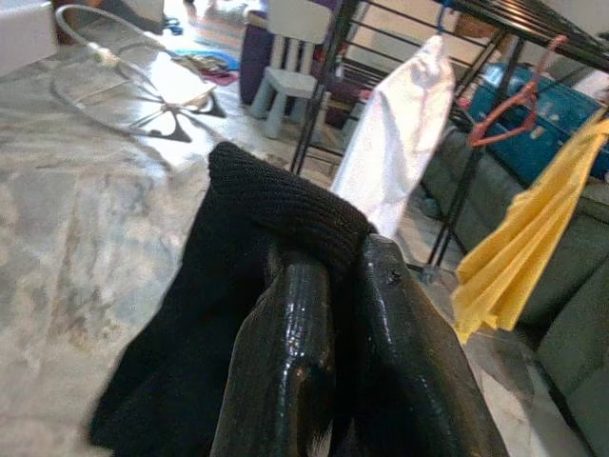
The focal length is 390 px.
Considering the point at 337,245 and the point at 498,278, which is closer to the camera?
the point at 337,245

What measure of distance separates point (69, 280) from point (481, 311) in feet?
3.312

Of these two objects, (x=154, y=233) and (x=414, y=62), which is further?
(x=154, y=233)

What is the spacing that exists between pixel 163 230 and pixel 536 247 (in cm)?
102.4

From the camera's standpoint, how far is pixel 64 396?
2.572 ft

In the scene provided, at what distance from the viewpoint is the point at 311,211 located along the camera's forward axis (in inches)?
3.21

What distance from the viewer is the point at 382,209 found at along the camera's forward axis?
83.0cm

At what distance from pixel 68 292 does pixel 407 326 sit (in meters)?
1.092

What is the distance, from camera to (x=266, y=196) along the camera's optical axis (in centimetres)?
8.5

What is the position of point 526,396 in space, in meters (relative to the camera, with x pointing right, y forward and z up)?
(0.655, 1.141, -0.500)

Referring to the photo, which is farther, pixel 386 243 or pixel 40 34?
pixel 40 34

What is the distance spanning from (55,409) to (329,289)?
919 mm

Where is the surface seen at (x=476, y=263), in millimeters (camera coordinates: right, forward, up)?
(399, 903, -82)

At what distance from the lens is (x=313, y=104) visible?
4.140ft

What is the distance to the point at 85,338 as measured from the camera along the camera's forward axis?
883 millimetres

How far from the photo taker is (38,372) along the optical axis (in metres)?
0.804

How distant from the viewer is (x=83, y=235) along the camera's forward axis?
1115 mm

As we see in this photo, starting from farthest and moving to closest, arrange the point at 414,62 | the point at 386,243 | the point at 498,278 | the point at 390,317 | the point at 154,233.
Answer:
1. the point at 154,233
2. the point at 498,278
3. the point at 414,62
4. the point at 386,243
5. the point at 390,317

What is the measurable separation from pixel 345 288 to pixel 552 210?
83.8 cm

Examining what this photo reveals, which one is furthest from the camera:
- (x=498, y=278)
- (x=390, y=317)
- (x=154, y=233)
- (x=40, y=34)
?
(x=154, y=233)

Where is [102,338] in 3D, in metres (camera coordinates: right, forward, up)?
(-0.473, 0.894, -0.256)

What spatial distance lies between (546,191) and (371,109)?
18.12 inches

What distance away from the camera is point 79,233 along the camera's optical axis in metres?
1.115
